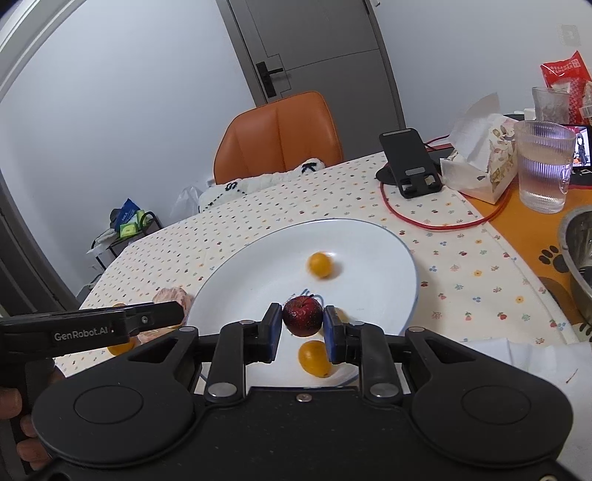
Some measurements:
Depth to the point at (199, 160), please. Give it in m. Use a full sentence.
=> The point at (199, 160) lies at roughly 1.71 m from the camera.
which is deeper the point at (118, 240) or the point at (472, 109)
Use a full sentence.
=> Of the point at (118, 240) and the point at (472, 109), the camera is farther from the point at (118, 240).
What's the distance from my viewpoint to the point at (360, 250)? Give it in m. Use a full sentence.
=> Looking through the camera, the point at (360, 250) is about 0.27 m away.
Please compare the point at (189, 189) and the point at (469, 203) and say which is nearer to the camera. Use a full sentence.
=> Between the point at (189, 189) and the point at (469, 203), the one closer to the camera is the point at (469, 203).
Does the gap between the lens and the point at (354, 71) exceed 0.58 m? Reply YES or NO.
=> YES
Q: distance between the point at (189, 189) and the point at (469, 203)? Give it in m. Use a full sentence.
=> A string stretched from the point at (189, 189) to the point at (469, 203) would measure 1.64 m.
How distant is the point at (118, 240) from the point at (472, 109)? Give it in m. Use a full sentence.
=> In the real scene, the point at (472, 109) and the point at (118, 240) are separated by 2.19 m, point to point.
